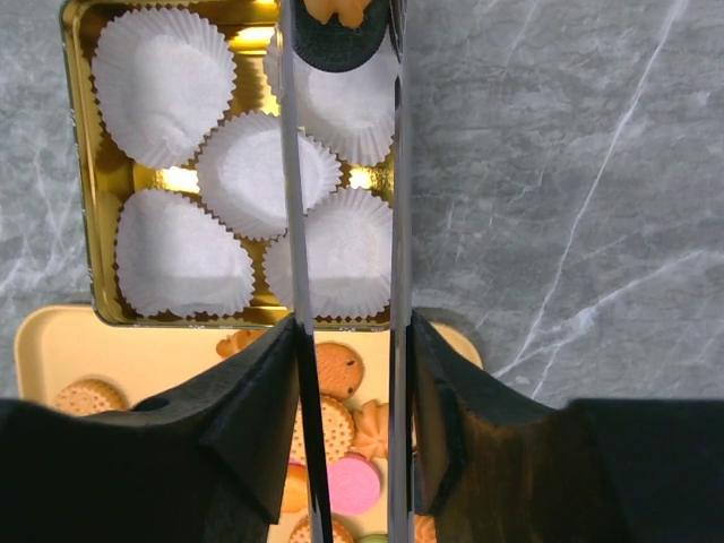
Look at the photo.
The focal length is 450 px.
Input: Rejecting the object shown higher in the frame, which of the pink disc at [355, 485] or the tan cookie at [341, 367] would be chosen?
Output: the pink disc
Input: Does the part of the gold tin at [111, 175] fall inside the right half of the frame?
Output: no
